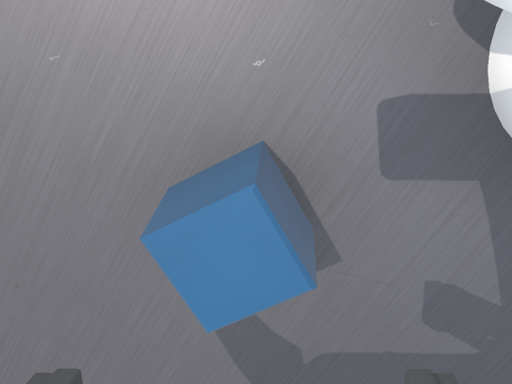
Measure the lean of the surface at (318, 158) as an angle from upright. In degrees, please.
around 90 deg
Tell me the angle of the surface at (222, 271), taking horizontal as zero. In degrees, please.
around 0 deg
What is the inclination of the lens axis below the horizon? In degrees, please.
around 65 deg
